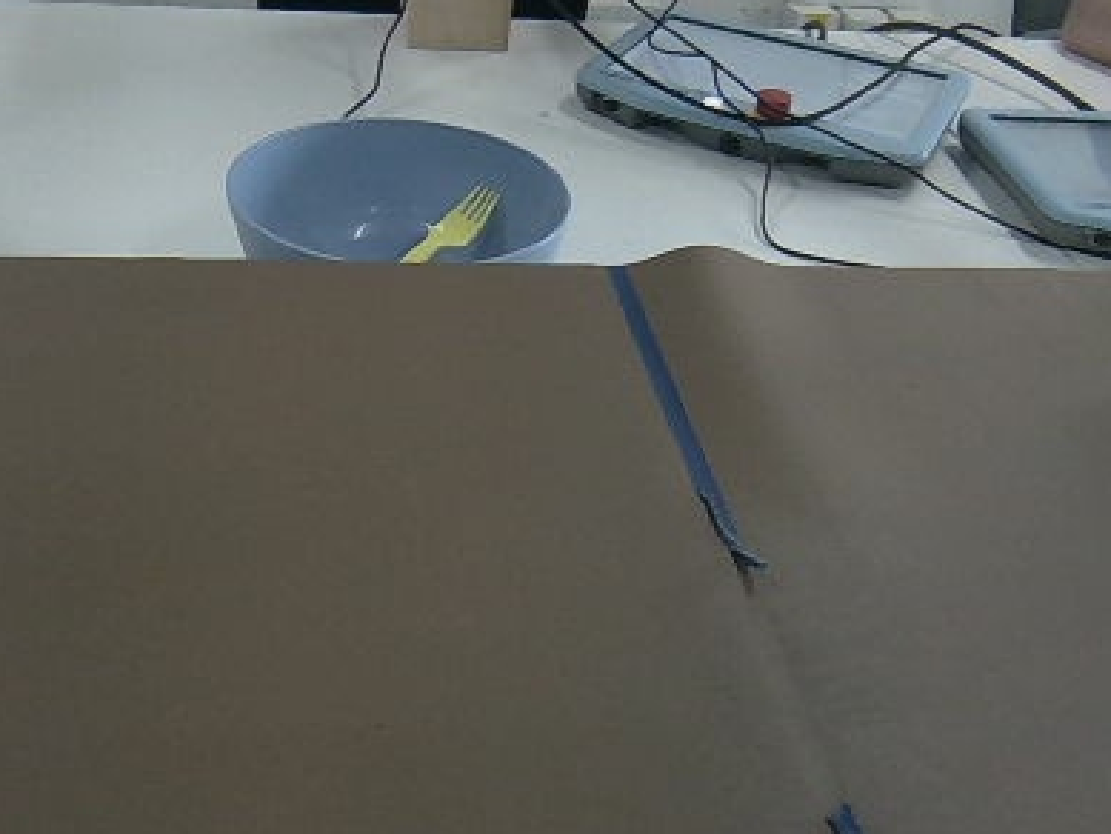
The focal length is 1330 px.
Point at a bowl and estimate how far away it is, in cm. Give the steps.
Location: (329, 189)
Edges: (227, 189), (566, 189)
Span in pixels = 566 - 227 = 339 px
Physical span ~ 19.7 cm
Depth = focal length * physical span / span in pixels = 1330 * 19.7 / 339 = 77.3 cm
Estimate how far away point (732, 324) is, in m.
0.653
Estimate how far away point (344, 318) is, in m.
0.630
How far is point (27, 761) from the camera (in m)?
0.413
